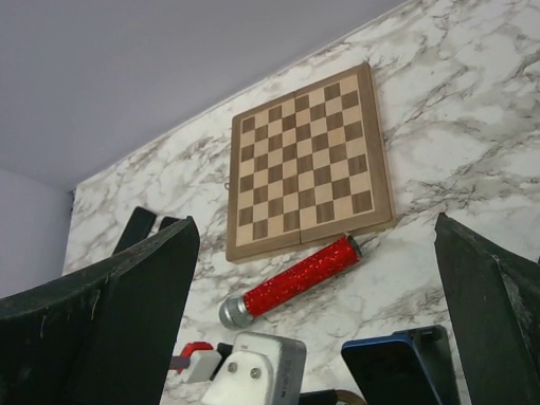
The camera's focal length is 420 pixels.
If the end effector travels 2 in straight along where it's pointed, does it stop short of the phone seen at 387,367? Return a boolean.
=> False
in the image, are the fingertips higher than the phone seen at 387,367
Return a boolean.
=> True.
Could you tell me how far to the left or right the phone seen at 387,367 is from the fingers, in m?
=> 0.057 m to the right.
